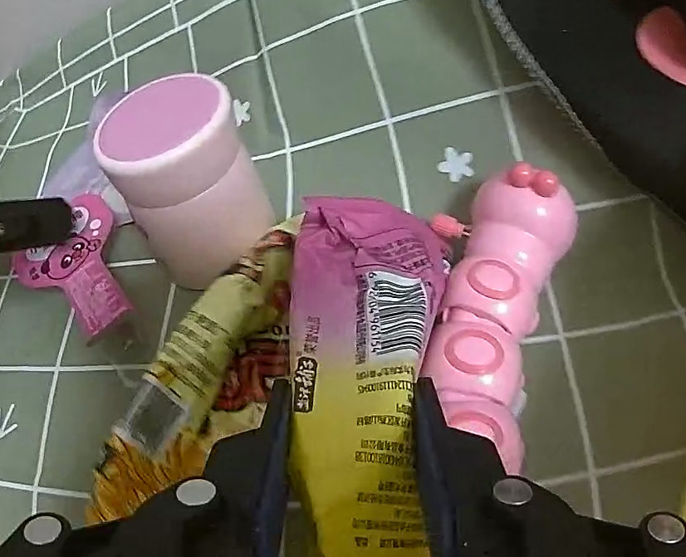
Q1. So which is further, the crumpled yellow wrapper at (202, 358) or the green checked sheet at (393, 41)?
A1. green checked sheet

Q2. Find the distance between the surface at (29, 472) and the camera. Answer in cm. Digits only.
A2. 15.6

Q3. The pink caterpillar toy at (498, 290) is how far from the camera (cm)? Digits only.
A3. 15.2

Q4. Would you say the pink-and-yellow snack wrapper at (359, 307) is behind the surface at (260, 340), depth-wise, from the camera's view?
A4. No

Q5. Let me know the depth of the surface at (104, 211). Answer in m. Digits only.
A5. 0.206

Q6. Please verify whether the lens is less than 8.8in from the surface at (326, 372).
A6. Yes

